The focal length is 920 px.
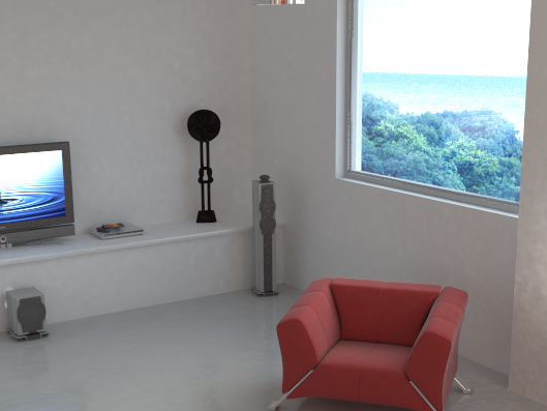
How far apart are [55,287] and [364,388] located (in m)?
3.39

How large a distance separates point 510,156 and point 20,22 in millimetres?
4412

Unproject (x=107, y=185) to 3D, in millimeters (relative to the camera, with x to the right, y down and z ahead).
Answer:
(-1618, -190, 8883)

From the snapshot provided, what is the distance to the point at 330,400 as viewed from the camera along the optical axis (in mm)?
6405

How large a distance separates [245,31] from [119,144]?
177cm

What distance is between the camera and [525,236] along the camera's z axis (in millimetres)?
6314

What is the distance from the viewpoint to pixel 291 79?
8925 millimetres

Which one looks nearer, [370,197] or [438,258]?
[438,258]

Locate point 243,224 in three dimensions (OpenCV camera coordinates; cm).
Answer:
(-30, 19, 917)

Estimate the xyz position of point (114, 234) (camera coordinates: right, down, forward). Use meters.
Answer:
(-1.50, 0.27, 8.58)

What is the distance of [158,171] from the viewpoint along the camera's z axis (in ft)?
30.0

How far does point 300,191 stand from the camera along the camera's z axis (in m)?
8.99

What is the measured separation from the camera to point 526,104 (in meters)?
6.20

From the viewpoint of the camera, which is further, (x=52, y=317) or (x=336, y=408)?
(x=52, y=317)

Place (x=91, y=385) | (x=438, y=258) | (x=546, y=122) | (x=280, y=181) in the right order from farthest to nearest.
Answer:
(x=280, y=181)
(x=438, y=258)
(x=91, y=385)
(x=546, y=122)

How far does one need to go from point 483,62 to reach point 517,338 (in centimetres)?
205

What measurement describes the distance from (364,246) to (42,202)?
9.65 ft

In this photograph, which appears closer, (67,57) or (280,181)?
(67,57)

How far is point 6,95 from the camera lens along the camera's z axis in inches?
324

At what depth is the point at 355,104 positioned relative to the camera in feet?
27.3

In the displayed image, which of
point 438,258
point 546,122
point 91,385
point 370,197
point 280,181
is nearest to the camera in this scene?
point 546,122

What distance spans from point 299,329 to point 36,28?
403cm

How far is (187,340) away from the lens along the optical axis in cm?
768
